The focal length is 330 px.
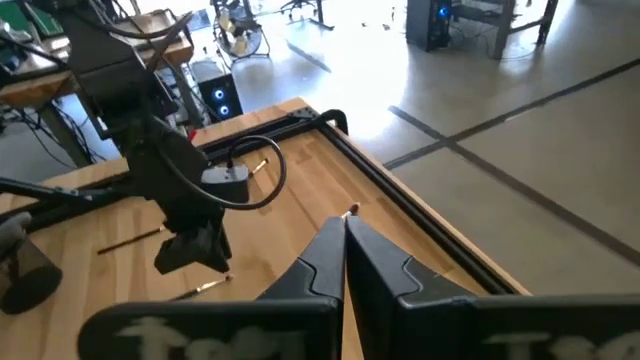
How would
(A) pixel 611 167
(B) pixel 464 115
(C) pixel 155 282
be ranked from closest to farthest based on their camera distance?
(C) pixel 155 282 < (A) pixel 611 167 < (B) pixel 464 115

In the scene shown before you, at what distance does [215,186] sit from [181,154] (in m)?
0.086

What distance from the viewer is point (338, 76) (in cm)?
314.0

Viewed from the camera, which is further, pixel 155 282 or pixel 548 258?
pixel 548 258

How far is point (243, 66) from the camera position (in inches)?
146.16

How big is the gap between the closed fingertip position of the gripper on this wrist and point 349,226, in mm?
13

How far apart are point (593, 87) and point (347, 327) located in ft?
9.704

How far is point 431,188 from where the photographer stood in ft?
5.858

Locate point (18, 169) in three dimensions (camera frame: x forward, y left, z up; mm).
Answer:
(1958, 1821, 43)

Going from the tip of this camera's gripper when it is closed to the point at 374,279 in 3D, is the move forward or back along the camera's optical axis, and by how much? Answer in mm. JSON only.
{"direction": "back", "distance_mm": 38}

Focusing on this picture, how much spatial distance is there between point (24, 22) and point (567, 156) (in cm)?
356.6

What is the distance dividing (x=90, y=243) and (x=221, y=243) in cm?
30.3

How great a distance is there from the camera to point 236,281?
47.0cm

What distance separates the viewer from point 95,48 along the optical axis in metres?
0.328

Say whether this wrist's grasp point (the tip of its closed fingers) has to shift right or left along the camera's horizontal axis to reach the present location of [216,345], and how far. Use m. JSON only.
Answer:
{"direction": "left", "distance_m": 0.021}

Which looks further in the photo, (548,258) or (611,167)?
(611,167)

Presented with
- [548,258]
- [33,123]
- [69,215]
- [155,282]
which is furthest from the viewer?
[33,123]

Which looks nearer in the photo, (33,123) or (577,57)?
(33,123)

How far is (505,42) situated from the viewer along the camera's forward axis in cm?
292.4

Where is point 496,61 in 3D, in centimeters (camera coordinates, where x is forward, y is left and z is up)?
(296.1, -164.0, 105.8)

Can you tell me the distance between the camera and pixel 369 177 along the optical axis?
0.609 meters

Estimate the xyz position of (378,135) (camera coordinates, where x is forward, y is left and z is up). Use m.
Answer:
(2.263, -0.421, 0.287)

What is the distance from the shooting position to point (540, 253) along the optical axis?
4.581 ft

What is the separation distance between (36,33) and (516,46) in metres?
3.882

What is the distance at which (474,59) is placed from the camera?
3.060 m

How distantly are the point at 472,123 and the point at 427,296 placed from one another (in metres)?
2.451

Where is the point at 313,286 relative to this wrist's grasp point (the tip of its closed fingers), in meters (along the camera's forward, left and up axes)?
(-0.047, 0.011, -0.002)
